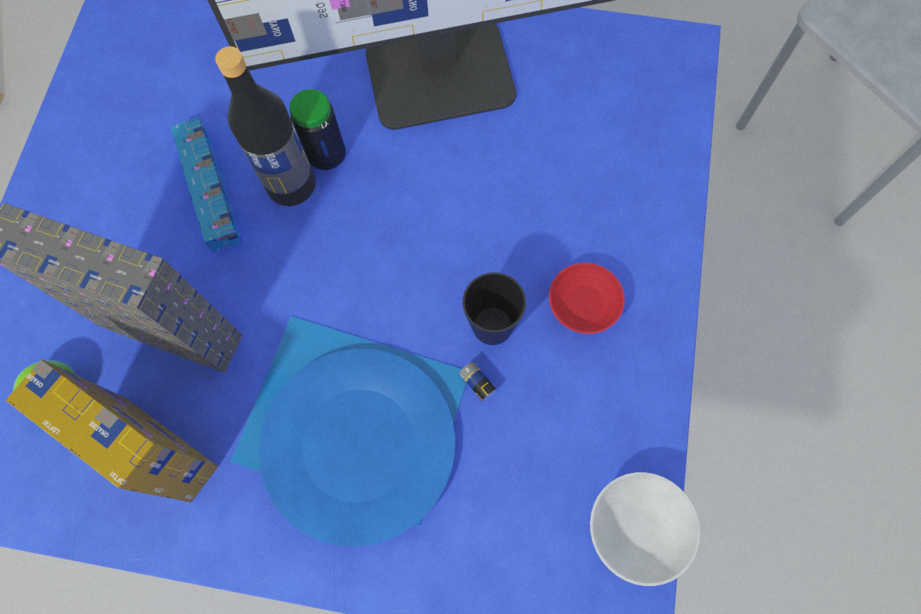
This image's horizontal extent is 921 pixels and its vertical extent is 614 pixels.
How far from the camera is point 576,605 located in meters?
0.932

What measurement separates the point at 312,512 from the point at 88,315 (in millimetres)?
398

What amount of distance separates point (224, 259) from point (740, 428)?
1.341 meters

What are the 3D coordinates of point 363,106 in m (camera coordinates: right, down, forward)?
(-0.154, -0.318, 1.173)

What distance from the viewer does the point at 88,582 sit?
69.25 inches

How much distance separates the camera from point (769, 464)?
71.52 inches

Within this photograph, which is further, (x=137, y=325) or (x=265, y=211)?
(x=265, y=211)

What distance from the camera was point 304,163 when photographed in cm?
106.0

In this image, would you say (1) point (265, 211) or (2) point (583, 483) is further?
(1) point (265, 211)

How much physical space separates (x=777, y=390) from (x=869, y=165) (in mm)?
727

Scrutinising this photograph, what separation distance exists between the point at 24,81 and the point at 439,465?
1.987m

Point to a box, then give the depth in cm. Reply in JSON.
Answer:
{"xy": [206, 185], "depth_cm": 109.1}

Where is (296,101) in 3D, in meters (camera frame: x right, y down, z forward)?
(-0.227, -0.283, 1.023)

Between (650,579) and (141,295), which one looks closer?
(141,295)

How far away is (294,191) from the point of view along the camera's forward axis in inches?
42.64

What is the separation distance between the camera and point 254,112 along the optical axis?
35.98 inches

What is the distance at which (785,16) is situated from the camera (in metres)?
2.241

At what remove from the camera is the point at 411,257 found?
1088mm

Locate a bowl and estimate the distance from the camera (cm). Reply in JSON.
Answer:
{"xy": [586, 298], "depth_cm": 105.8}
